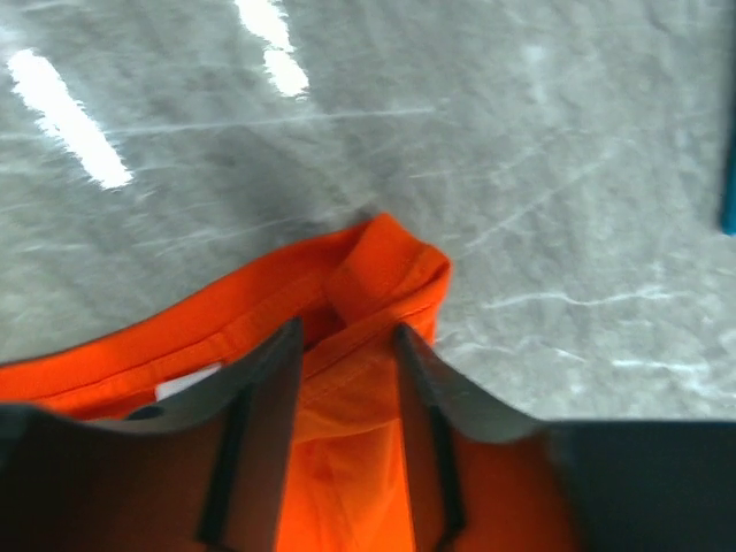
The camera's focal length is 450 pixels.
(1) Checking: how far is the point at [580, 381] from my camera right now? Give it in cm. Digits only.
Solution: 25.4
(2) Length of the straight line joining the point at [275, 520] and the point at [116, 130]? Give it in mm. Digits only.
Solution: 123
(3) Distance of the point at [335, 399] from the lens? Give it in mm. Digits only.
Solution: 162
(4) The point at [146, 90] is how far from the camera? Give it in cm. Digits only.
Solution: 13.8
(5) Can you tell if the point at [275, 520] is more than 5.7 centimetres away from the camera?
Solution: Yes
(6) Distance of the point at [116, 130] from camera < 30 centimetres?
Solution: Yes
